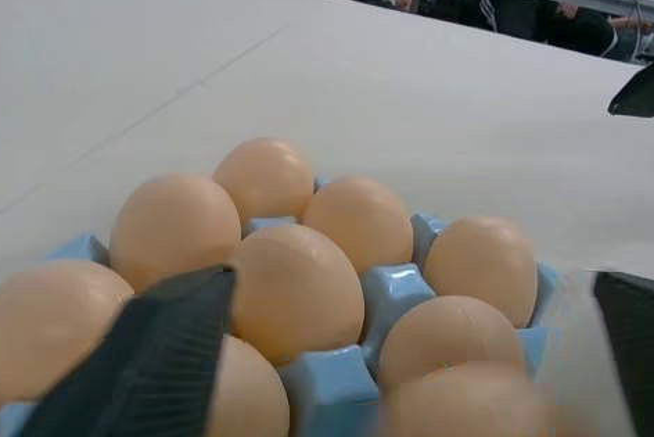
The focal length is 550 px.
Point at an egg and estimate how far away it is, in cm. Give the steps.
Pixel: (176, 225)
Edge pixels: (109, 248), (233, 205)
Size in the image = √((233 - 109)² + (248 - 205)²) = 131 px
True size ≈ 4.4 cm
Depth = focal length · true size / size in the image = 550 · 4.4 / 131 = 18.5 cm
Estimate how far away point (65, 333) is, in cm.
14.3
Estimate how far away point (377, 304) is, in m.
0.186
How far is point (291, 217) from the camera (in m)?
0.220
